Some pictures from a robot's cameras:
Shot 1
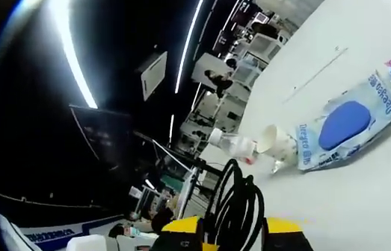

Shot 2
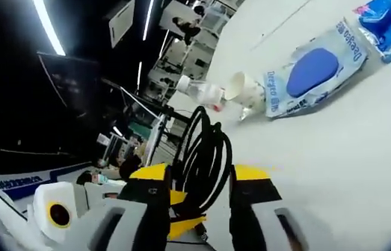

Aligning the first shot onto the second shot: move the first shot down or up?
up
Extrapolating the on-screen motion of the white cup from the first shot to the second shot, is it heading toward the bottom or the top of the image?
the top
